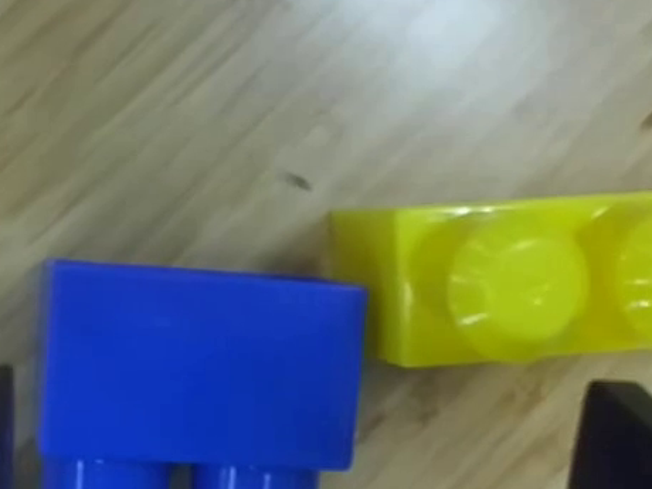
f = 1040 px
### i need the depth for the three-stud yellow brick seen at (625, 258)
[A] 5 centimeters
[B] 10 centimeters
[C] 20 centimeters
C

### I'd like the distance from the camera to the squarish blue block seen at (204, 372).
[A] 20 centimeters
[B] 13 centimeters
A

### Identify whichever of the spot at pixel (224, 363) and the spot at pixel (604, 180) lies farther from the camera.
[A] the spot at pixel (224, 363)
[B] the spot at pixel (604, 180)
B

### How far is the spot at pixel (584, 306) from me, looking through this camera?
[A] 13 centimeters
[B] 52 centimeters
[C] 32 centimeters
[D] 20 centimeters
D

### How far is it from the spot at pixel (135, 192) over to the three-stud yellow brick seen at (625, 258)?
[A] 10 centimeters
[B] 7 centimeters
A

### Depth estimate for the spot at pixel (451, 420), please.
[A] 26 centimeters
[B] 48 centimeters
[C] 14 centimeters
A

